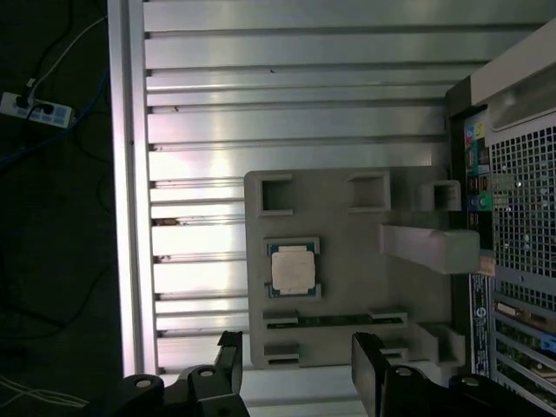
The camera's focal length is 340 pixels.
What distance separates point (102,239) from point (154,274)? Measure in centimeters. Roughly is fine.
94 centimetres
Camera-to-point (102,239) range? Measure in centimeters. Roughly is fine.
117 centimetres
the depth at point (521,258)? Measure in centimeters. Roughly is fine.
28 centimetres
